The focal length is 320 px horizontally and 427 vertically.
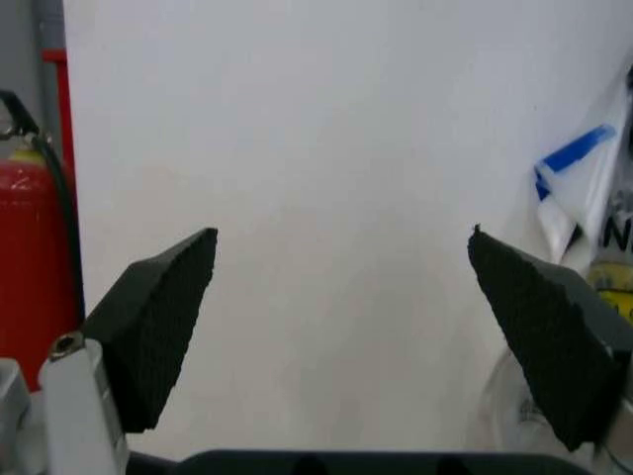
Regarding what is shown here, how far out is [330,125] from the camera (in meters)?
0.439

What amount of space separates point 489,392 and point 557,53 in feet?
1.080

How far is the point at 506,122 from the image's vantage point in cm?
41.3

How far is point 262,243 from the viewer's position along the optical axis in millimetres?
478

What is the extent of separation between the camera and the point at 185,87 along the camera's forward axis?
454 mm

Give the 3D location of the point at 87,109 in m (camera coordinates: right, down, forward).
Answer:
(-0.342, -0.145, 0.477)

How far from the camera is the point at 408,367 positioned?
48.3 centimetres

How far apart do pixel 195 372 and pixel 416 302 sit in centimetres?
36.3

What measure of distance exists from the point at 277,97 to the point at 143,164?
0.716ft

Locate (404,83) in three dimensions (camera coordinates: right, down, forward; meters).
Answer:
(0.115, -0.152, 0.419)

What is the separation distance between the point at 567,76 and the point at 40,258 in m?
0.779

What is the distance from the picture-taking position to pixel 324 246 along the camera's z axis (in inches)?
18.42

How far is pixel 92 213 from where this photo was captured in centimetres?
50.4

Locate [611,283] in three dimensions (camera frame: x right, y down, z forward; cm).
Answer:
(37.8, 4.3, 41.1)

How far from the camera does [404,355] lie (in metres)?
0.481

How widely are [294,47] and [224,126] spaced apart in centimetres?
12.8

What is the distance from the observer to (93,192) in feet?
1.634

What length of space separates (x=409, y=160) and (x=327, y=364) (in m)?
0.257
